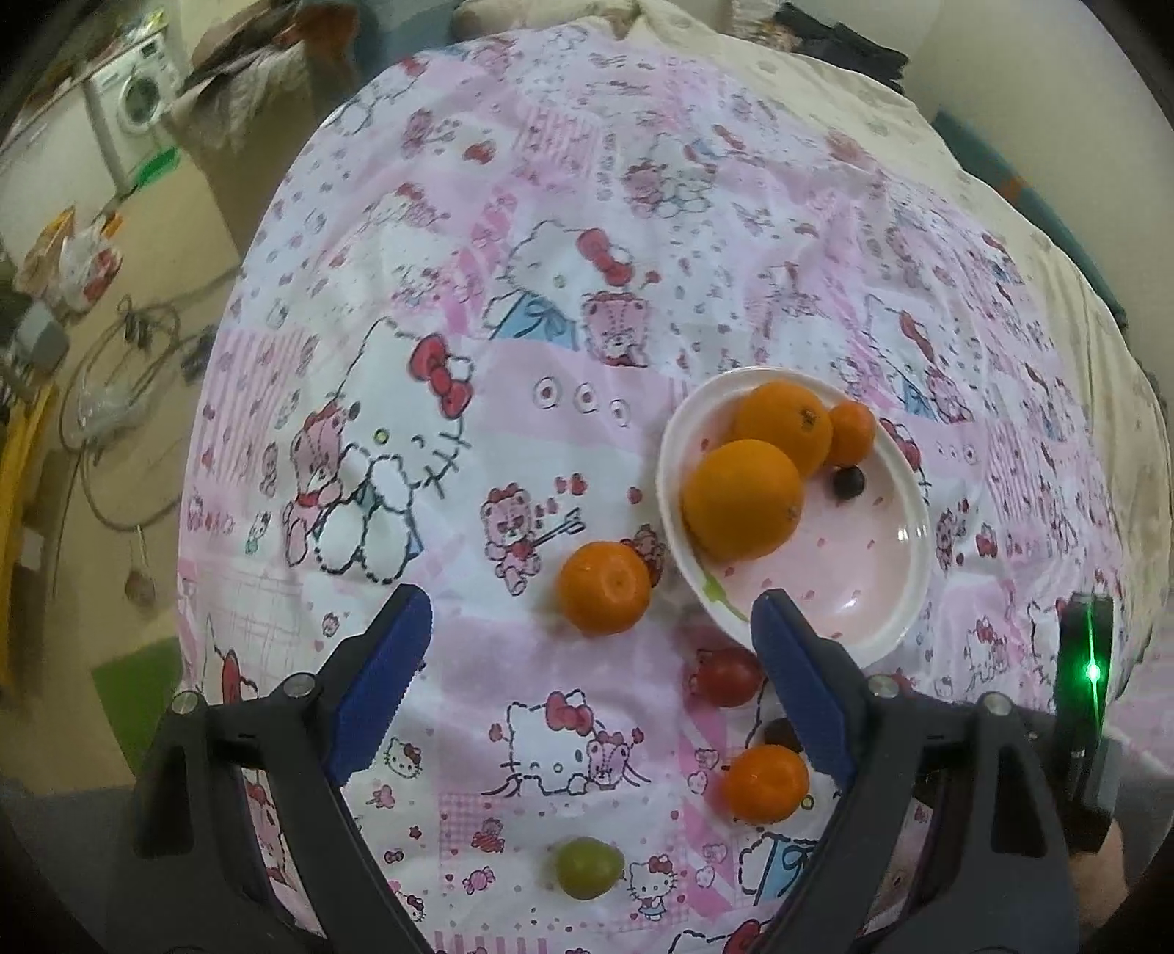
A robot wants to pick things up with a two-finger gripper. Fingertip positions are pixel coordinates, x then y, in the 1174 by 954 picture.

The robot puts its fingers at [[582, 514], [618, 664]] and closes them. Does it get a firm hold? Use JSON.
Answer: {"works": true}

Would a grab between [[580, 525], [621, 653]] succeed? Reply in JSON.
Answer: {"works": true}

